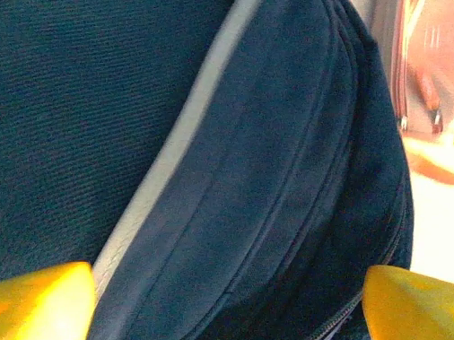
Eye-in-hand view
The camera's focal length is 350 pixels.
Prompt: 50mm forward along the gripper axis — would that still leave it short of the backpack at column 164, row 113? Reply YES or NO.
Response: YES

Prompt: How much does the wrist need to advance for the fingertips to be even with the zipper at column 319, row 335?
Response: Only counting the approach direction, the zipper at column 319, row 335 is forward of the fingertip plane by 1.6in.

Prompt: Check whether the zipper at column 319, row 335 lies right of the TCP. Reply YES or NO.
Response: YES

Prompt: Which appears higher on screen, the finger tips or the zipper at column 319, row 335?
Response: In the picture, the finger tips appear higher than the zipper at column 319, row 335.

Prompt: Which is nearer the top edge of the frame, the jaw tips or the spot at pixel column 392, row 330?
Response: The jaw tips are nearer the top of the frame than the spot at pixel column 392, row 330.

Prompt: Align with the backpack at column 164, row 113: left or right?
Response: Relative to the gripper, the backpack at column 164, row 113 is on the left.

